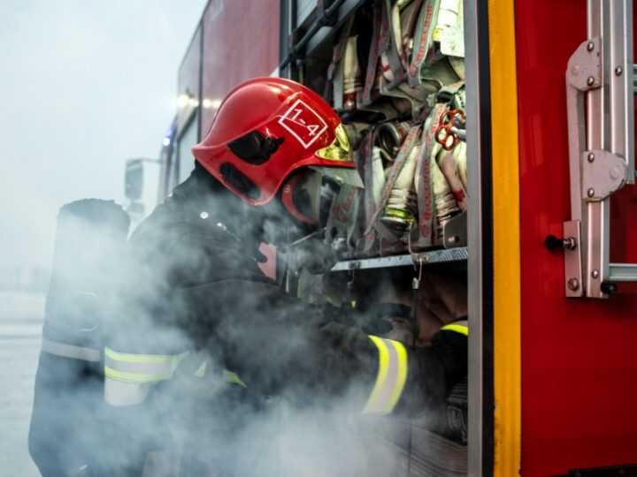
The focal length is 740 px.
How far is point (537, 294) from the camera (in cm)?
112.1
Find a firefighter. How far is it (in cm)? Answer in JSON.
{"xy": [239, 307], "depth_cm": 126.5}
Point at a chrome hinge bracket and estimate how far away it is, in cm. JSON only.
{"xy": [573, 261], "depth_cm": 112.1}
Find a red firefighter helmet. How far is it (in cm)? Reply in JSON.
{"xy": [273, 140], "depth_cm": 151.1}
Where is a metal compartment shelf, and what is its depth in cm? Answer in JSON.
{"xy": [404, 259], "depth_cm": 165.4}
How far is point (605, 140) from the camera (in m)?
1.115
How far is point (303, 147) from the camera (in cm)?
152.8
